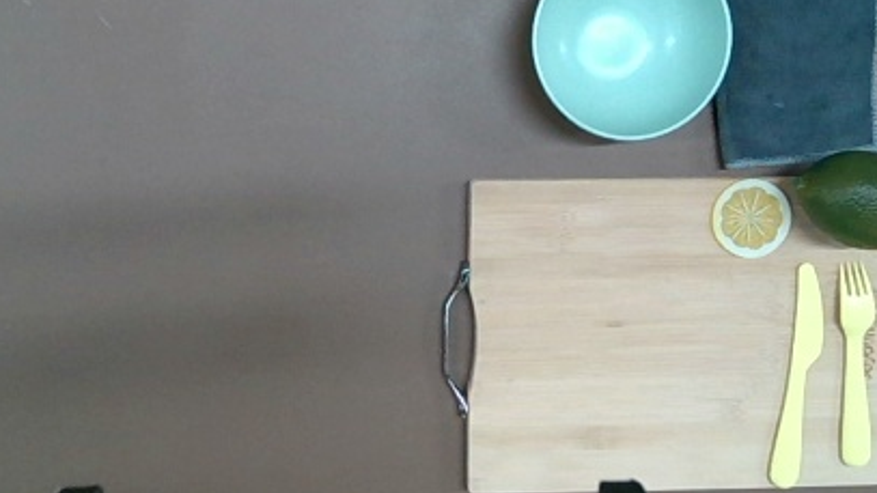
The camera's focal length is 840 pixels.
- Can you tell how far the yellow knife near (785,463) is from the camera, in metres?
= 0.629
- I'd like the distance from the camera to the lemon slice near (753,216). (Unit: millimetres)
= 605
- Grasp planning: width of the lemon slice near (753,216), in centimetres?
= 5.8
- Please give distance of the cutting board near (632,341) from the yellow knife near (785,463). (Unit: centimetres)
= 15.6
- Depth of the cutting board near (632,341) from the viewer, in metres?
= 0.615
